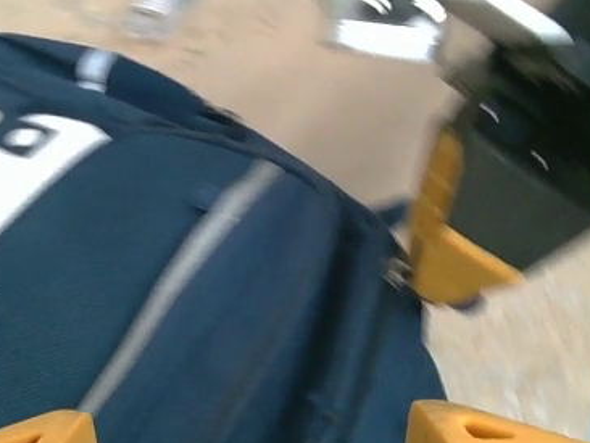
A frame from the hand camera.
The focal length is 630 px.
From the viewpoint of this photo, the spot at pixel (x=220, y=169) is 12 in away.
In terms of distance to the camera, between the spot at pixel (x=226, y=120) and the spot at pixel (x=105, y=374) the larger belongs to the spot at pixel (x=226, y=120).
The camera's distance to the spot at pixel (x=252, y=149) is greater than its distance to the spot at pixel (x=566, y=86) by 5 in.
In this photo, of the spot at pixel (x=303, y=174) and the spot at pixel (x=263, y=76), the one closer to the camera is the spot at pixel (x=303, y=174).
